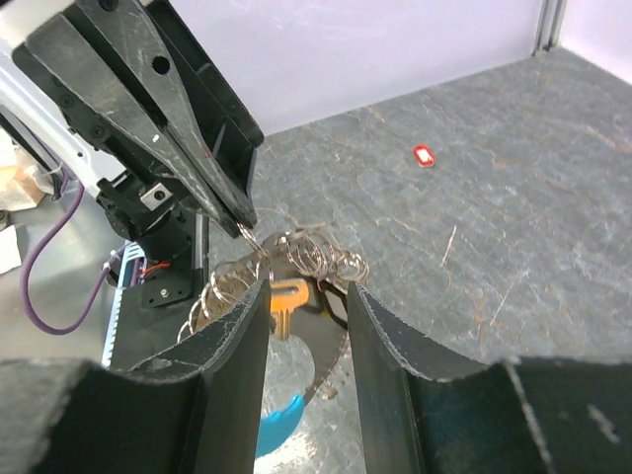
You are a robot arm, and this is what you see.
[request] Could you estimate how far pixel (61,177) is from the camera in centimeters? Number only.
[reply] 76.2
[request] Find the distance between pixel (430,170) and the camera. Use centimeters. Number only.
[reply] 57.1
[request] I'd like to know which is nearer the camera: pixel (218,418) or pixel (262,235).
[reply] pixel (218,418)
